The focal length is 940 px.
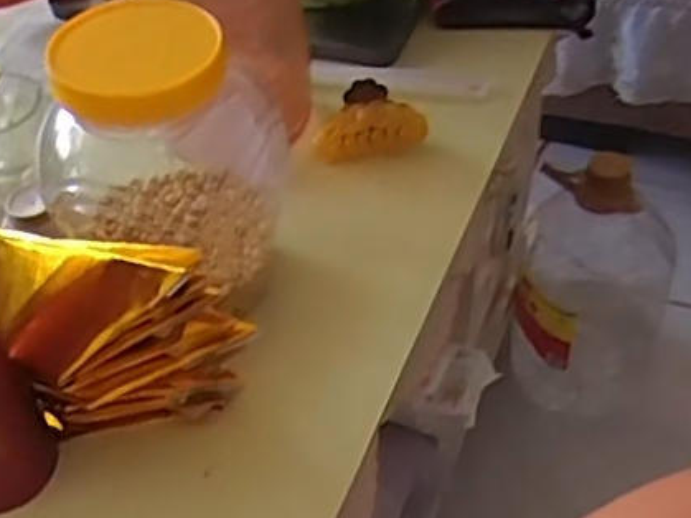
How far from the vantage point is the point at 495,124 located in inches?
29.09

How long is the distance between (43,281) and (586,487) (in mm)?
887

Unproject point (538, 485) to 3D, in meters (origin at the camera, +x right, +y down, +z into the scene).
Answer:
(0.249, 0.294, 1.214)

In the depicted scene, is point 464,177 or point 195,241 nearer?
point 195,241

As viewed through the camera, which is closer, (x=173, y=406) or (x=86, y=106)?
(x=86, y=106)

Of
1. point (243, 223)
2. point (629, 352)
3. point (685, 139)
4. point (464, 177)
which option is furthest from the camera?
point (685, 139)

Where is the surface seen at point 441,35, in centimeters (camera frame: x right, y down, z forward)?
(8.3, -19.5, 82.9)

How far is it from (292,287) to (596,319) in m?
0.558

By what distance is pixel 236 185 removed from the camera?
0.648 meters

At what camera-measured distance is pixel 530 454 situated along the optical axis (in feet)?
3.897

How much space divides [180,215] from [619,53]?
0.835m

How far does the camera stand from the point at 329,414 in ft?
1.943

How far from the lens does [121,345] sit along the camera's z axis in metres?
0.514

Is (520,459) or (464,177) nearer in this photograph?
(464,177)

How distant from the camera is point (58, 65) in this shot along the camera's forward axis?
0.497 m

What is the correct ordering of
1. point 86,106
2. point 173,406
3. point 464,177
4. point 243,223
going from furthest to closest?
point 464,177 > point 243,223 > point 173,406 > point 86,106

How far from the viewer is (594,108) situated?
1371 mm

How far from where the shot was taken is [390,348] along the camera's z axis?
24.64 inches

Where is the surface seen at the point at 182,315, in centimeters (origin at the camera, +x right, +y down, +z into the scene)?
(-8.8, 3.1, 50.3)

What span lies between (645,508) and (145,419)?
0.987 feet

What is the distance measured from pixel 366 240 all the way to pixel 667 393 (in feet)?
2.223

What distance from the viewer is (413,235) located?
2.244 ft

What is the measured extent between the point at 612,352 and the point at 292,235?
565 mm
